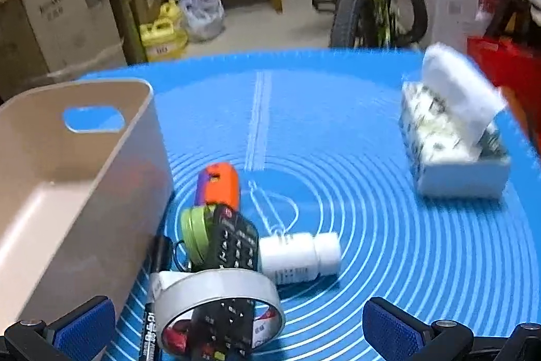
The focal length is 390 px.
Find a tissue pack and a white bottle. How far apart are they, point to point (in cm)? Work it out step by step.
Tissue pack: at (454, 137), depth ≈ 31.2 cm
White bottle: at (298, 256), depth ≈ 28.0 cm
Offset across the image ≈ 18.2 cm
Depth offset = 31.2 - 28.0 = 3.2 cm
Total distance = sqrt(offset across the image^2 + depth offset^2) = sqrt(18.2^2 + 3.2^2) = 18.5 cm
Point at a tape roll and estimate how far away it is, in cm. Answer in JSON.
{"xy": [218, 288], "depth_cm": 21.3}
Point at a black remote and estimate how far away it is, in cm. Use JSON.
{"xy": [220, 360], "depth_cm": 23.2}
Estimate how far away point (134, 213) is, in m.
0.293
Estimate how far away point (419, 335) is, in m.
0.093
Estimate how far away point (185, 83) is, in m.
0.547
